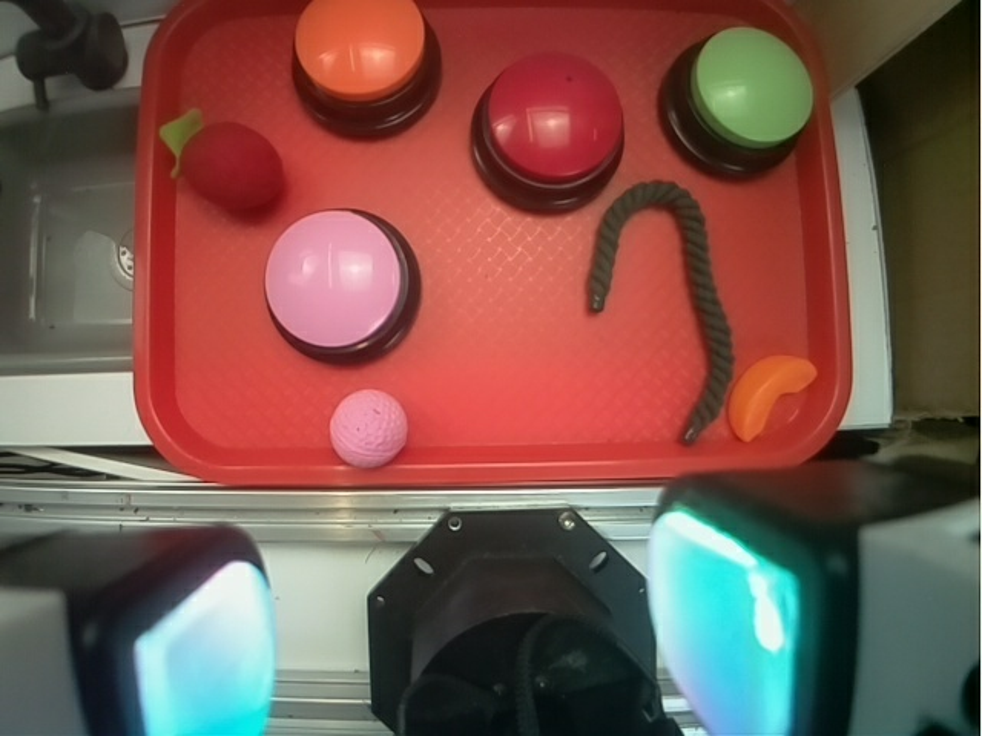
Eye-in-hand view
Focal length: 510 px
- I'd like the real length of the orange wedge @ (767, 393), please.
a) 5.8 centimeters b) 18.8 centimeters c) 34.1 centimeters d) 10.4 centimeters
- a
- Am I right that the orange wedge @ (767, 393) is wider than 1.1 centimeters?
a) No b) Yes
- b
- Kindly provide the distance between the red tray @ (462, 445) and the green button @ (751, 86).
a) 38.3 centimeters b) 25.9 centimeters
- b
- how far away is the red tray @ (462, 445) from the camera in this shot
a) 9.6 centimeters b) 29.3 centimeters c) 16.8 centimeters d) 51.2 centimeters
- b
